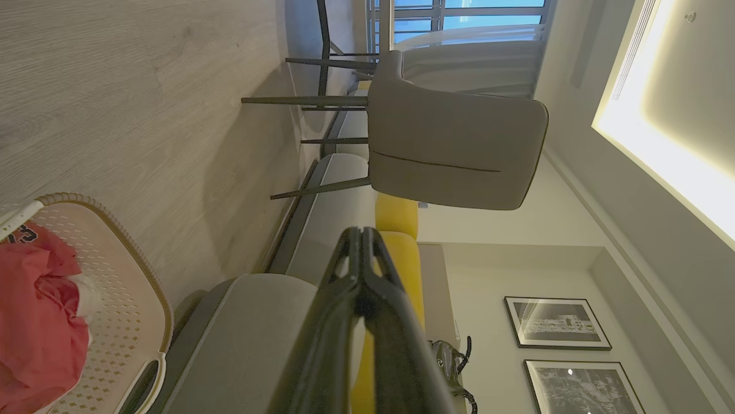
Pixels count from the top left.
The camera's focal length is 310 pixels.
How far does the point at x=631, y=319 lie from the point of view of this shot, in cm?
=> 209.2 centimetres.
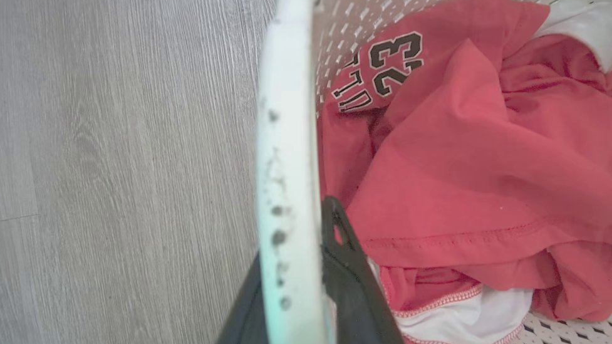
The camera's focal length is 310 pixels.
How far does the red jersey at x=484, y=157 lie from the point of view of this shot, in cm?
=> 13.8 centimetres.
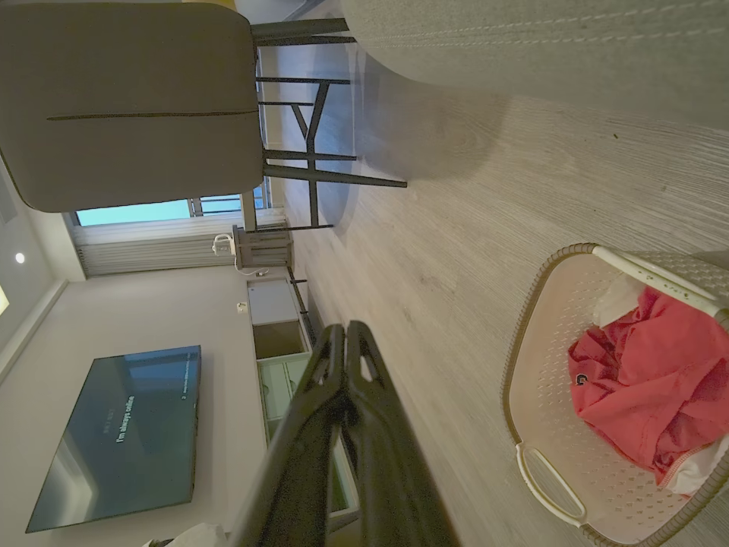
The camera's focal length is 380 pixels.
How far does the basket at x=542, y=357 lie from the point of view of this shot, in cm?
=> 49.6 centimetres.
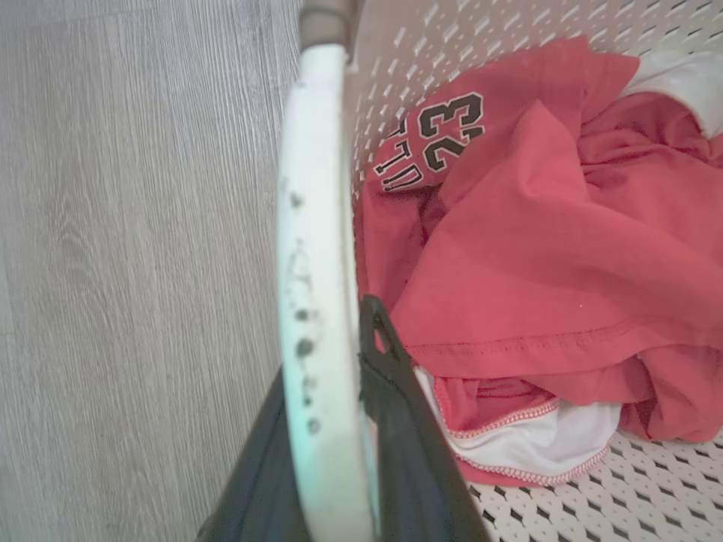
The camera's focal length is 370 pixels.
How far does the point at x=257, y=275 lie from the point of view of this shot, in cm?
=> 36.0 centimetres.
